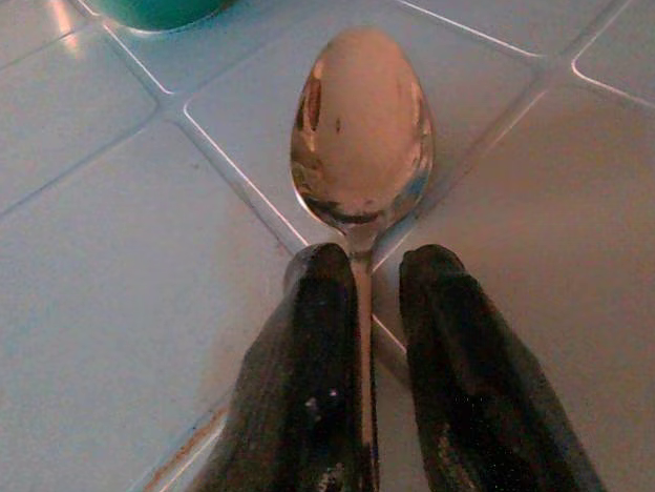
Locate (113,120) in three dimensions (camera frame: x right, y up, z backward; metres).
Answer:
(-0.076, 0.045, -0.150)

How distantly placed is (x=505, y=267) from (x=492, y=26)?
98 mm

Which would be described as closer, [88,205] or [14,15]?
[88,205]

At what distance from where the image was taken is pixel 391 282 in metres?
0.11

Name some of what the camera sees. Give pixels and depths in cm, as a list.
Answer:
- spoon (361, 138): 11.6 cm

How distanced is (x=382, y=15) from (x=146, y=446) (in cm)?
15.8

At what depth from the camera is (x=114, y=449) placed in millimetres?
86

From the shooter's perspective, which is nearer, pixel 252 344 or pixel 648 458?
pixel 648 458

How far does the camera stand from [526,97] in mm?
124

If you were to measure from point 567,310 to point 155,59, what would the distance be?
0.555 feet

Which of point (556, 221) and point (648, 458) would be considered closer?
point (648, 458)

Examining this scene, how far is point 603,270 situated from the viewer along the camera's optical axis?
0.300 ft

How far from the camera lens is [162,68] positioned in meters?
0.17

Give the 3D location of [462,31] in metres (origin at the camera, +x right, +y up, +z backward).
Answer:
(0.047, 0.075, -0.147)

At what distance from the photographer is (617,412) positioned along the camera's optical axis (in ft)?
0.25

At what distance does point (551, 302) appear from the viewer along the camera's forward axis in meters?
0.09

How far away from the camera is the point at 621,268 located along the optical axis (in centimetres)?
9.1
